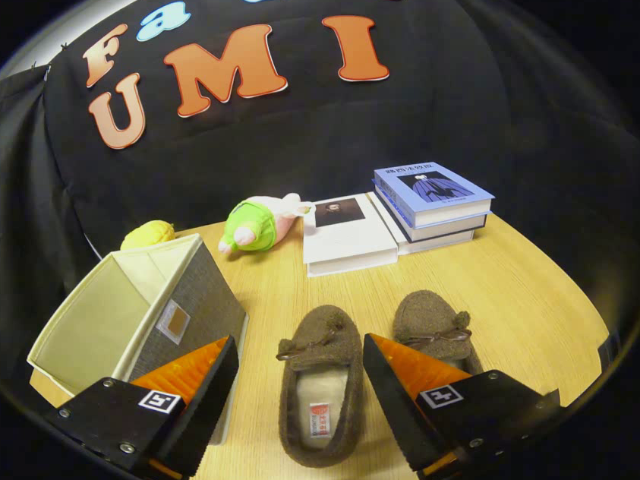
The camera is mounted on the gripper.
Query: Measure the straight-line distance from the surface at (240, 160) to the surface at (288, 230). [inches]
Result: around 14.4 in
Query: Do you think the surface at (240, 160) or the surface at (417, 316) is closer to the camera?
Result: the surface at (417, 316)
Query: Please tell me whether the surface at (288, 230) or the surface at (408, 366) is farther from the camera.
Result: the surface at (288, 230)
